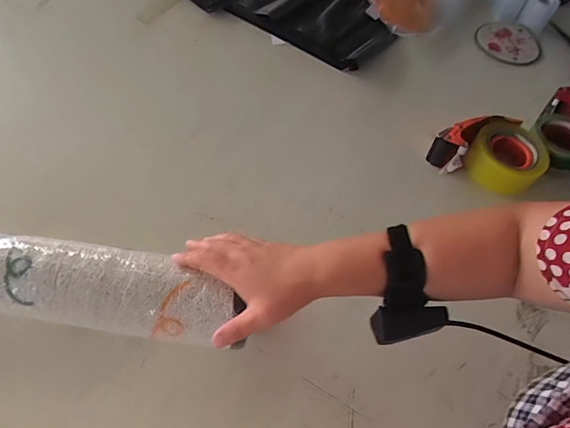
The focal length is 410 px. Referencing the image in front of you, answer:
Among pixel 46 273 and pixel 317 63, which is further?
pixel 317 63

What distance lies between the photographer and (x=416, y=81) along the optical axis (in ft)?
2.69

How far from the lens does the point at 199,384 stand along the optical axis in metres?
0.47

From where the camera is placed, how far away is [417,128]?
2.732ft

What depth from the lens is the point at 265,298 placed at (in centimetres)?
40.2

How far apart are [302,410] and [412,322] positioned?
17.3cm

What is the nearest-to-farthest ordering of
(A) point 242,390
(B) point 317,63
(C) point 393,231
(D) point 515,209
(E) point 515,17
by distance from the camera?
(D) point 515,209 → (C) point 393,231 → (A) point 242,390 → (B) point 317,63 → (E) point 515,17

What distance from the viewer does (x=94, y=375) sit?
47.6 centimetres

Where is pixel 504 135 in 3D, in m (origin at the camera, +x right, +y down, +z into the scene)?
(0.351, -0.126, 0.663)

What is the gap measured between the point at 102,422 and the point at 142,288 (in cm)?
15.8

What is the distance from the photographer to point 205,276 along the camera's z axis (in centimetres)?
44.4

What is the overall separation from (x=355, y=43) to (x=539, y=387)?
2.224 feet

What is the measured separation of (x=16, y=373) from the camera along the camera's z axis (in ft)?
1.54

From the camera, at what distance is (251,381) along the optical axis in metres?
0.48

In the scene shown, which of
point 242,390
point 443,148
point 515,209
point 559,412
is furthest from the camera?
point 443,148

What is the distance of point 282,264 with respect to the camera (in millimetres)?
409

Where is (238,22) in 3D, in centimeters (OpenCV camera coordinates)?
(-9.5, -38.7, 84.0)

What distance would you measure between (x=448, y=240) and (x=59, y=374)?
449 millimetres

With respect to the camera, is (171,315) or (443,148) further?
(443,148)

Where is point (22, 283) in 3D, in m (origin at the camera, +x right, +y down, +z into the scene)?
(-0.273, 0.072, 0.429)

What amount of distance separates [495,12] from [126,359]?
958mm

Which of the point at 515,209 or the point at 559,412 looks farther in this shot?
the point at 515,209

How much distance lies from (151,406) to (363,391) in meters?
0.24
